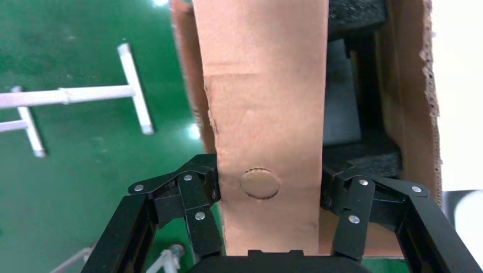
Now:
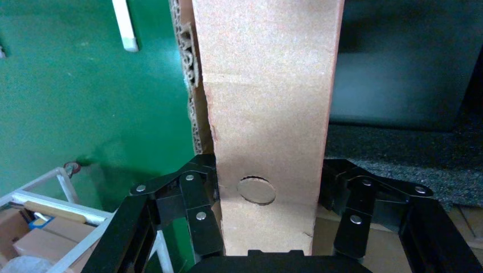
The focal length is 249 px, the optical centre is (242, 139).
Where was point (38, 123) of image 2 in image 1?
[68, 209]
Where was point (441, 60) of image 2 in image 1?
[337, 104]
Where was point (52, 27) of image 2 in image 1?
[86, 126]
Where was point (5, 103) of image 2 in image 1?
[41, 195]
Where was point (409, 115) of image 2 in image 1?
[333, 138]
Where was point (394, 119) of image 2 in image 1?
[325, 142]
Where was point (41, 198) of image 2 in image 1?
out of view
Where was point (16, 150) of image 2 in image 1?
[45, 239]
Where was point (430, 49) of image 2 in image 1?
[329, 99]
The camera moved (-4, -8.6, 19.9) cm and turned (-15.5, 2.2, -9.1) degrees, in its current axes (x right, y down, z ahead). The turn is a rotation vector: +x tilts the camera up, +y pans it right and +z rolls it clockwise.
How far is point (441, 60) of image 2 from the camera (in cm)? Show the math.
Same point in image 1: (337, 104)
Lens distortion: small
Corrected for the turn = (337, 104) rotated by (15.5, -2.2, 9.1) degrees = (342, 48)
Disparity in x = 342 − 441 = -99 px
Pixels from centre = 342 − 242 = 100 px
Depth = (focal length × move right − pixels from centre × move ahead) ÷ disparity = (249 × (-4) − 100 × 19.9) ÷ (-99) = (-996 − 1990) ÷ (-99) = -2986 ÷ (-99) = 30.2 cm
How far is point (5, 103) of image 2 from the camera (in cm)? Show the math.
Same point in image 1: (41, 195)
Lens distortion: small
Corrected for the turn = (41, 195) rotated by (15.5, -2.2, 9.1) degrees = (25, 94)
Disparity in x = 25 − 5 = 20 px
Pixels from centre = 25 − 242 = -217 px
Depth = (focal length × move right − pixels from centre × move ahead) ÷ disparity = (249 × (-4) − (-217) × 19.9) ÷ 20 = (-996 − (-4318.3)) ÷ 20 = 3322.3 ÷ 20 = 166.1 cm
